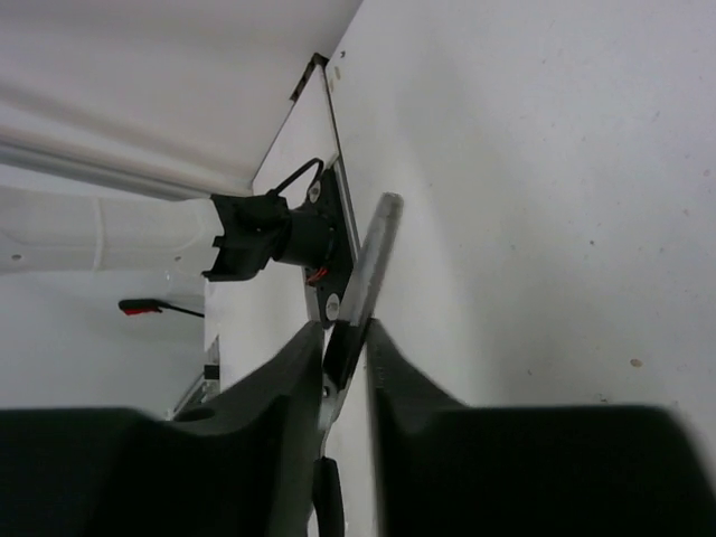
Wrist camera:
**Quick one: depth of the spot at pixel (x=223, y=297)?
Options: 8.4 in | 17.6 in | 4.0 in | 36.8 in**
36.8 in

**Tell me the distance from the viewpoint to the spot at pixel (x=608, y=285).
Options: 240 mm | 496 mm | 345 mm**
240 mm

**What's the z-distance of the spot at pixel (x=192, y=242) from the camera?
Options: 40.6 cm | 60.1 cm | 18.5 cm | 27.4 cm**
40.6 cm

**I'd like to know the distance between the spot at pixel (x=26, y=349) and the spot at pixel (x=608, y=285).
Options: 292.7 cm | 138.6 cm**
138.6 cm

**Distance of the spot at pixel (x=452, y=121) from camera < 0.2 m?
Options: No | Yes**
No

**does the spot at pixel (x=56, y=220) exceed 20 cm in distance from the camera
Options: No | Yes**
Yes

